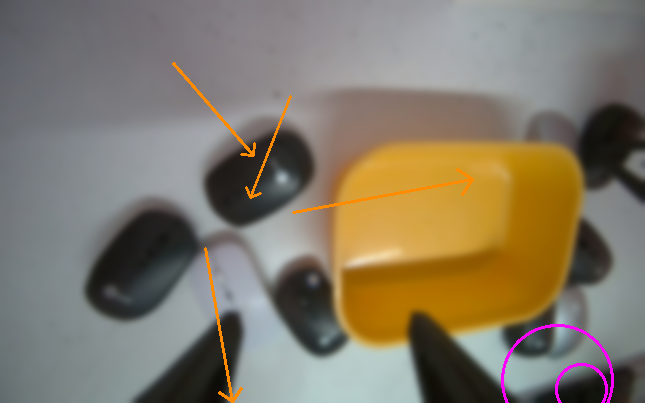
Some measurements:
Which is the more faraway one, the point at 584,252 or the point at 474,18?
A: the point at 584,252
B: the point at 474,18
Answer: A
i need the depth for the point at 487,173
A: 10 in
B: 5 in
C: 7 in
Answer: A
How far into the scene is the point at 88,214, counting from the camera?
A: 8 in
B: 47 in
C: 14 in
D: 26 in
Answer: A
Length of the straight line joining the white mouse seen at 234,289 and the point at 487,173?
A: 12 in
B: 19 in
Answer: A
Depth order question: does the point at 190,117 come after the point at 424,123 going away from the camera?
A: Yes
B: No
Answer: B
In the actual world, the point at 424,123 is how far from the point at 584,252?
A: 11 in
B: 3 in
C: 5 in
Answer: A
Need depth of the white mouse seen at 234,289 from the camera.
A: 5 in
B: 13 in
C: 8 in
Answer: C
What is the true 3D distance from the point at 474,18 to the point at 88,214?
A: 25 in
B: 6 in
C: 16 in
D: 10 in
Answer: C
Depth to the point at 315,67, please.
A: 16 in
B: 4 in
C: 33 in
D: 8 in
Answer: D
